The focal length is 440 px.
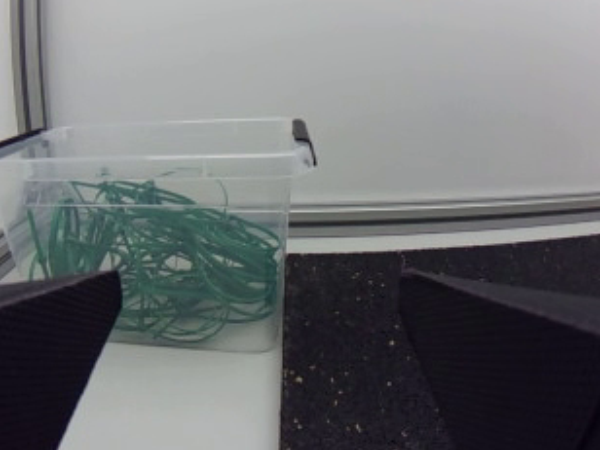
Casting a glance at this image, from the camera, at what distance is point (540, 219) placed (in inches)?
24.55

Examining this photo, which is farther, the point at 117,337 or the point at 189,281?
the point at 117,337

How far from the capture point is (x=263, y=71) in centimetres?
57.5

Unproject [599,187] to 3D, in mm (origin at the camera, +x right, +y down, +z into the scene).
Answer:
(536, -45, 658)

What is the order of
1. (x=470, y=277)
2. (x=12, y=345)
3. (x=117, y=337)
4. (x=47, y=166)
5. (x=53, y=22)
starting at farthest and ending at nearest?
(x=53, y=22), (x=470, y=277), (x=117, y=337), (x=47, y=166), (x=12, y=345)

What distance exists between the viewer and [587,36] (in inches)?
22.21

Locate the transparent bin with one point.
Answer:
(149,217)

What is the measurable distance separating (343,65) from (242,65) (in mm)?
140

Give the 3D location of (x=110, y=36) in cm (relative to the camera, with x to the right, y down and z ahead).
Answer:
(-26.9, -26.5, 54.5)

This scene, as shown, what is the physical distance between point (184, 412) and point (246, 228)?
5.67 inches

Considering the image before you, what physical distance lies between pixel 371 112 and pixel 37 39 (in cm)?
49.2

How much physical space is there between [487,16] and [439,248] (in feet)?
1.126

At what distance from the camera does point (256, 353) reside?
369 millimetres

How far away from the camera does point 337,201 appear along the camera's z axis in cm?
63.9

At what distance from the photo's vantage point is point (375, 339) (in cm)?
36.8

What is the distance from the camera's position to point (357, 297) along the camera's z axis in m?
0.435

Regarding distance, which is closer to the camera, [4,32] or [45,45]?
[4,32]

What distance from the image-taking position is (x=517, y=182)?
647mm
